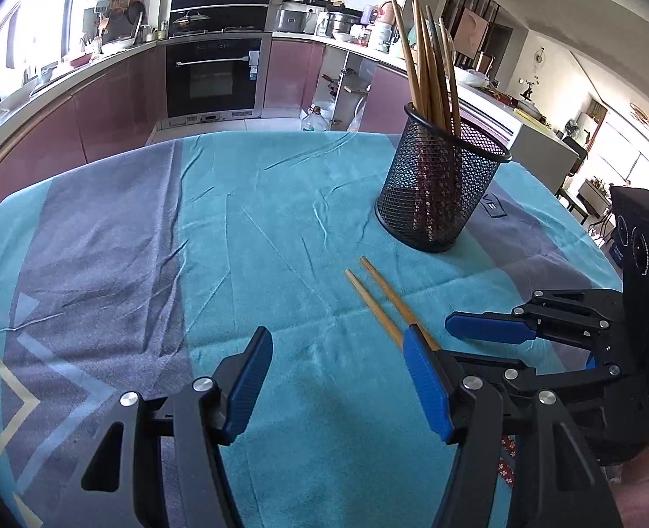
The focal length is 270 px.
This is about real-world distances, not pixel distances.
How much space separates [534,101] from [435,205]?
517.0cm

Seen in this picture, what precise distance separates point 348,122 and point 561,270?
1641mm

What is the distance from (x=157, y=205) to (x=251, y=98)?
7.115ft

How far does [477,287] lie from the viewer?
7.44 inches

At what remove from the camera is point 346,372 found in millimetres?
133

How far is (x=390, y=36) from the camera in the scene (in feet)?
3.844

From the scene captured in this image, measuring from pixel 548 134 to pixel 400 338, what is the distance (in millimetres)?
963

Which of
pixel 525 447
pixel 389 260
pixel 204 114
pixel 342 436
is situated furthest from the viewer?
pixel 204 114

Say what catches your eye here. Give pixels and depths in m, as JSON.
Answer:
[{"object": "oven", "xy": [214, 81], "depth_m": 1.617}]

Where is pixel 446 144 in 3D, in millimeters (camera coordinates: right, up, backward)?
(75, 74, -143)

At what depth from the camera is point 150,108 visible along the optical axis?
1.507 m

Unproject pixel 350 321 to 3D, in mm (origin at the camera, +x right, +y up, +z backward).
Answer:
(15, -33, -154)

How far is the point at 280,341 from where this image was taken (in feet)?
0.455

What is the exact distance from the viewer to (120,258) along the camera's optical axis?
148 mm

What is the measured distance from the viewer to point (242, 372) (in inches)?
3.30

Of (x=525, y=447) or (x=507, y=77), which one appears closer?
(x=525, y=447)

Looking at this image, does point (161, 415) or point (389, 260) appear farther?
point (389, 260)

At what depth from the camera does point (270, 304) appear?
152 mm
